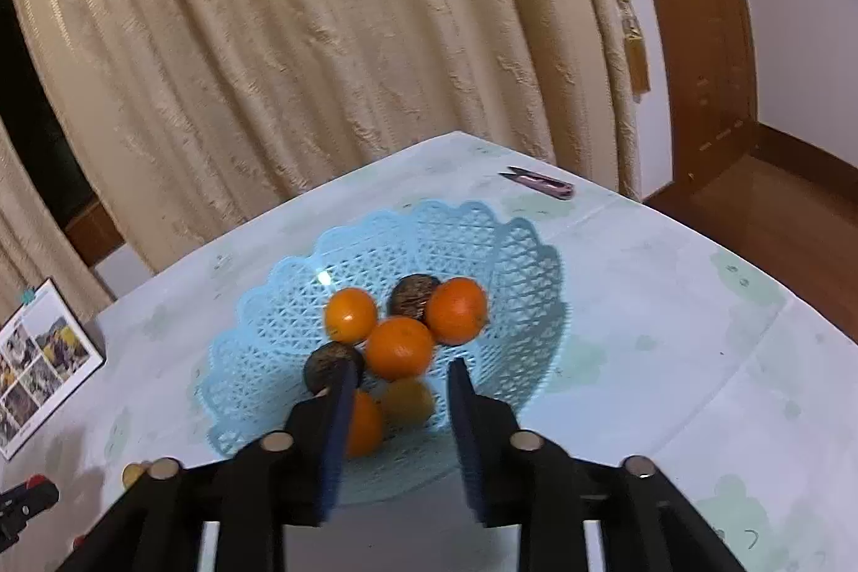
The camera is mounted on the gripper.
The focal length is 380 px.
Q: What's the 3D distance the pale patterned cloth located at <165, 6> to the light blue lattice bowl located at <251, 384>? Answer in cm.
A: 72.3
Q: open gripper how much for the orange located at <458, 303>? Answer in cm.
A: 3.5
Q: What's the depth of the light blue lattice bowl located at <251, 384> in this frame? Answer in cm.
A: 22.3
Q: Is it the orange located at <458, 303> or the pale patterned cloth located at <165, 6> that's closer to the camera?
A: orange
